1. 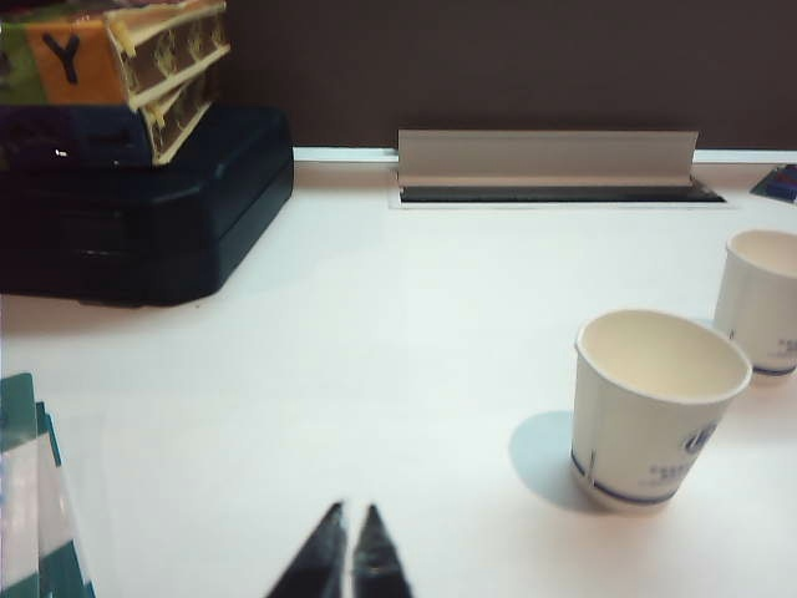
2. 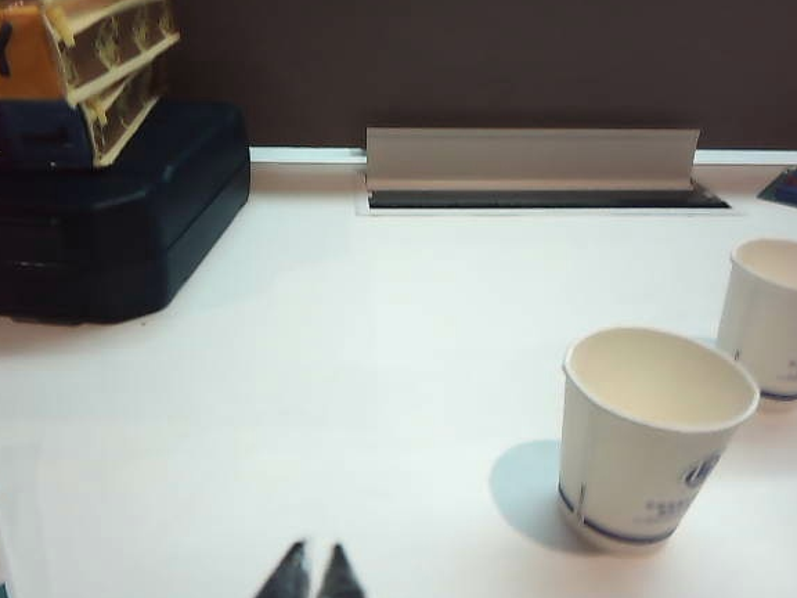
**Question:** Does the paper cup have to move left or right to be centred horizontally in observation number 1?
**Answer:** Left

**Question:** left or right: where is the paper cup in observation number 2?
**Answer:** Right

